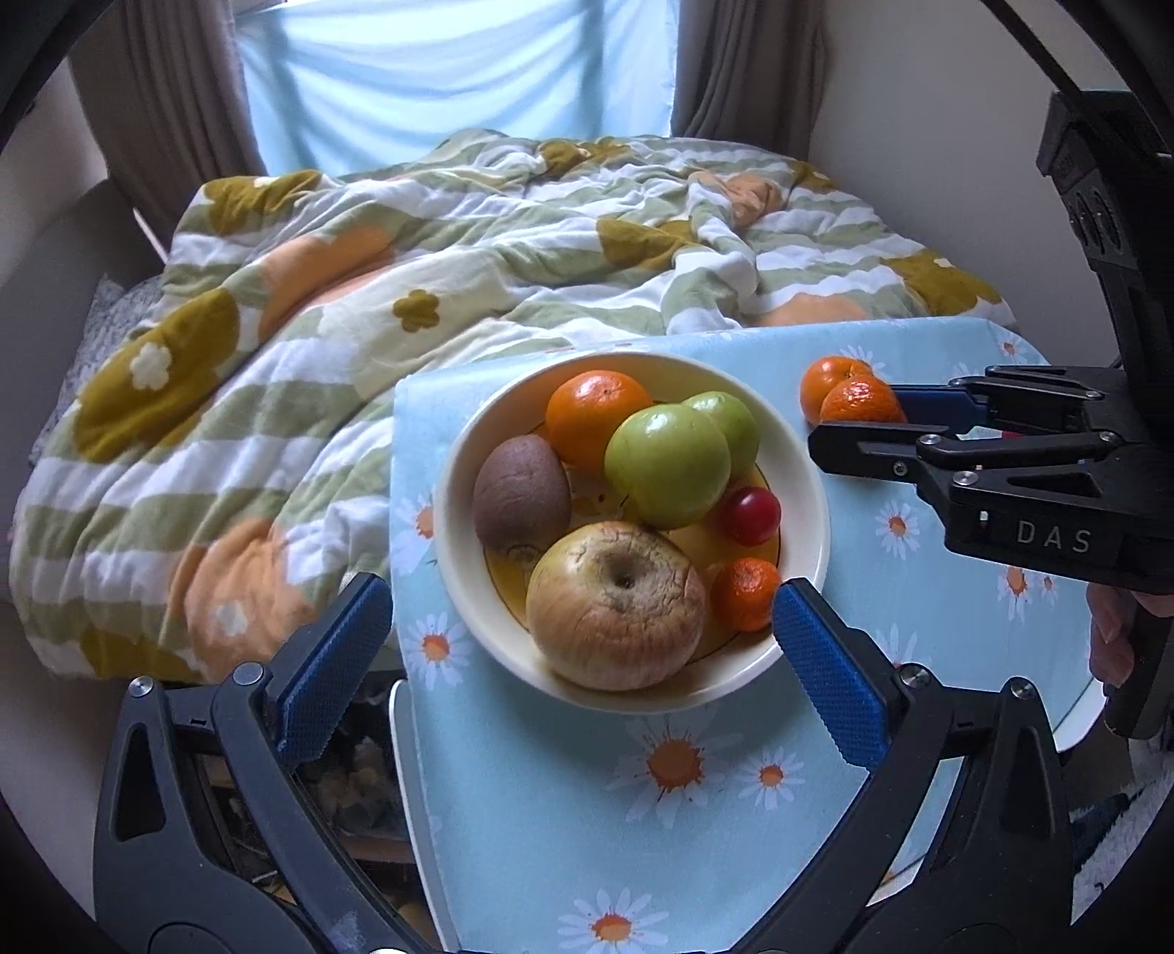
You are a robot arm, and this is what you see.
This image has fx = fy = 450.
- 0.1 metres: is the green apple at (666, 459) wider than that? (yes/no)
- no
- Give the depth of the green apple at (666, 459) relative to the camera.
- 0.177 metres
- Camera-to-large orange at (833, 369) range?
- 0.256 metres
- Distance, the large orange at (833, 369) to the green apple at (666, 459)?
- 0.161 metres
